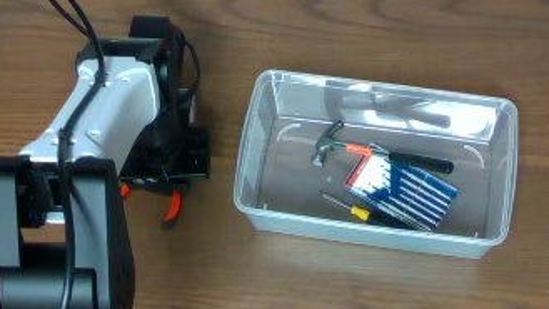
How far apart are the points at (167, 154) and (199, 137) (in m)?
0.06
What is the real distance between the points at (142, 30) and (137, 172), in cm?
16.1
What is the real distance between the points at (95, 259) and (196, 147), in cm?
36.1
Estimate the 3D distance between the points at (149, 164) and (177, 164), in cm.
3.1
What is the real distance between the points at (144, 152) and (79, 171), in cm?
29.6
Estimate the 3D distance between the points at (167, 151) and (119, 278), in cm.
28.6
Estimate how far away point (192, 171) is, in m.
0.86
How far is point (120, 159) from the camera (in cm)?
62.4
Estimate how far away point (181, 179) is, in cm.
87.9
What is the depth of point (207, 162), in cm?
86.4
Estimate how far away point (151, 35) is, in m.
0.79
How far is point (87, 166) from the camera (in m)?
0.53
